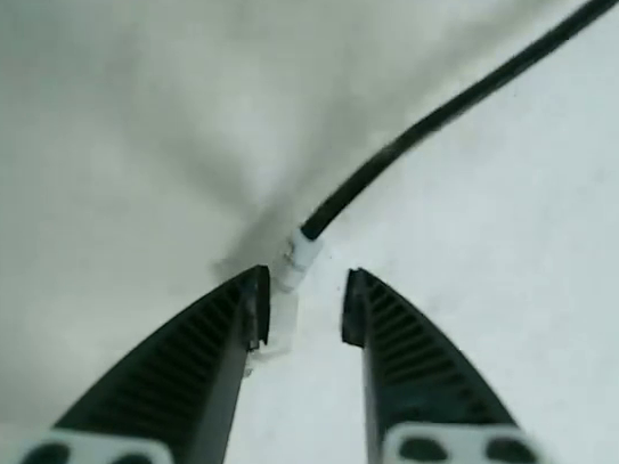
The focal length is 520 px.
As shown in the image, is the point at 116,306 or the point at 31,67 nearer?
the point at 31,67

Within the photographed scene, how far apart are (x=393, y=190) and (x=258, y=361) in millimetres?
77

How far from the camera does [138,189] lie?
0.134m

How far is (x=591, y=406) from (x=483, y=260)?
7.3 centimetres

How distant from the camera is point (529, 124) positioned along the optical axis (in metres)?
0.118

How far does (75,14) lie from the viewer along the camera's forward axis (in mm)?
108

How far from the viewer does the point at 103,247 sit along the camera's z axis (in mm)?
146

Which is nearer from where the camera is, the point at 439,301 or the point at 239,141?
the point at 239,141

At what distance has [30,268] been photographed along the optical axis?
0.499ft

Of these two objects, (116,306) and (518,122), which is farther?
(116,306)

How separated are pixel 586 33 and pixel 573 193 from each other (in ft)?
0.125

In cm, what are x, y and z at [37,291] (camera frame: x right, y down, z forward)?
(-8.4, 1.8, 15.7)

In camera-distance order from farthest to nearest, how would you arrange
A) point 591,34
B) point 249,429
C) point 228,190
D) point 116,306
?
point 249,429, point 116,306, point 228,190, point 591,34

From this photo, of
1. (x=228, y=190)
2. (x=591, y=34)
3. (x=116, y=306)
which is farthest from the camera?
(x=116, y=306)

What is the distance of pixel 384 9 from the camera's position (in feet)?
0.343

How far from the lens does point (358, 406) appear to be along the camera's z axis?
18.1cm

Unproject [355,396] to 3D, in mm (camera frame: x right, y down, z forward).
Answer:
(15, 55, 178)

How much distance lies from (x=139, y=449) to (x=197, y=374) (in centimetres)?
2.2

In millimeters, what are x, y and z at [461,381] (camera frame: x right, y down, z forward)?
(27, 26, 93)

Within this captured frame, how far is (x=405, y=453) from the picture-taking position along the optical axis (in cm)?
7.7

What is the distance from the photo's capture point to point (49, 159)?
0.425 feet

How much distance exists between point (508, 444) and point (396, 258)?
67mm

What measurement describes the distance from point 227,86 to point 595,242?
99mm
